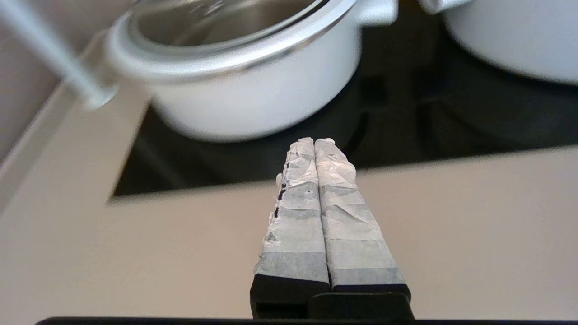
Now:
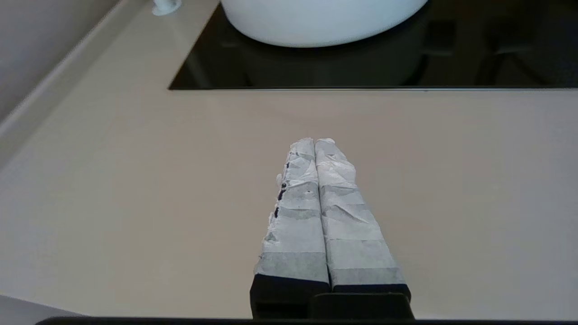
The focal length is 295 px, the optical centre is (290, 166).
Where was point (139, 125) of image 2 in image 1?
[85, 245]
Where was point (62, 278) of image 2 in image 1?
out of view
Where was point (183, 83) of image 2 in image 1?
[127, 187]
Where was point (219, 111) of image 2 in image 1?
[168, 217]
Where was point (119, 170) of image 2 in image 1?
[67, 307]
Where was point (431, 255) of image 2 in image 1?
out of view
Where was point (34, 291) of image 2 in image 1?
out of view
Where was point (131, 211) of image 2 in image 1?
out of view
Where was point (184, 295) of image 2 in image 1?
out of view
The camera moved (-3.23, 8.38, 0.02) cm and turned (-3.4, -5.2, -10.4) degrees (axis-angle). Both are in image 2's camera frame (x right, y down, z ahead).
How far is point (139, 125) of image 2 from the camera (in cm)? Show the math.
Match in image 1: (85, 245)
Lens distortion: small
Without the rotation = (85, 245) rotated by (3.4, 5.2, 10.4) degrees = (116, 189)
Parallax in y = 189 - 125 = 64 px
Pixels from centre = 189 - 166 = 23 px
Depth = (focal length * move down - pixels from centre * move ahead) / parallax = (295 * 8.38 - 23 * 0.02) / 64 = (2472.1 - 0.46) / 64 = 2471.64 / 64 = 38.6 cm
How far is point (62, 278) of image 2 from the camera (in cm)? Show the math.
Match in image 1: out of view, so can't triangulate
Estimated depth ~ 27.3 cm
